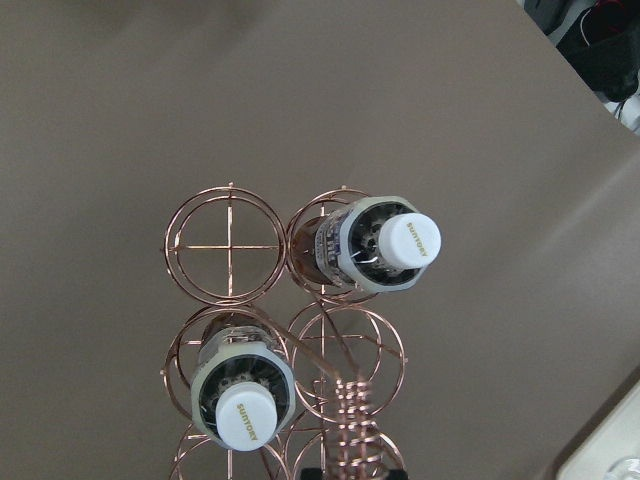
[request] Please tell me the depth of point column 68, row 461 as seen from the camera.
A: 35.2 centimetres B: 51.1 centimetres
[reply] B
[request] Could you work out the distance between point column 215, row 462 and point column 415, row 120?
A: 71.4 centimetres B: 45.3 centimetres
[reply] B
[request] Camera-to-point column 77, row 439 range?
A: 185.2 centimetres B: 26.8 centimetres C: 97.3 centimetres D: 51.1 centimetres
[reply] D
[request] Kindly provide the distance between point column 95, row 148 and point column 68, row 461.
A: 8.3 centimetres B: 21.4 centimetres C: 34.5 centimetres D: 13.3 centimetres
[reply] C
